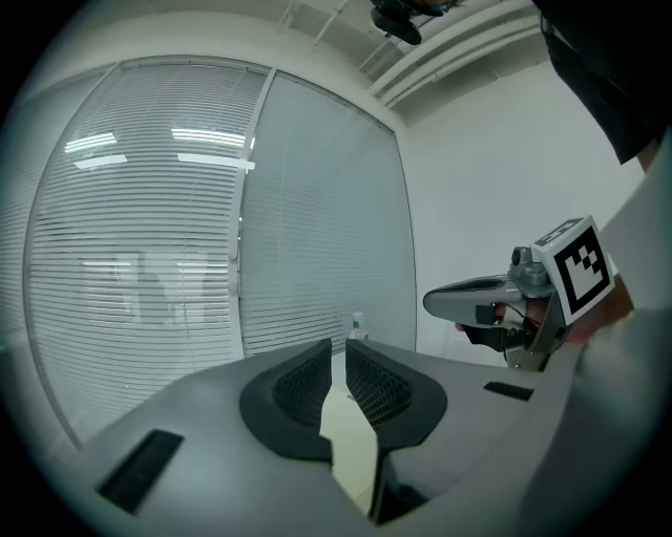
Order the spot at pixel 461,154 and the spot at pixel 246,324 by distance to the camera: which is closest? the spot at pixel 246,324
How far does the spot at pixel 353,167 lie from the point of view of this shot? 33.8 inches
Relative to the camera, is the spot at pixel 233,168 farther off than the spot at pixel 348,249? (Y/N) N
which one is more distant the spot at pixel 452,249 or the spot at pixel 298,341 the spot at pixel 452,249
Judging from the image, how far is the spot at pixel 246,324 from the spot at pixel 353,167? 38.3 inches
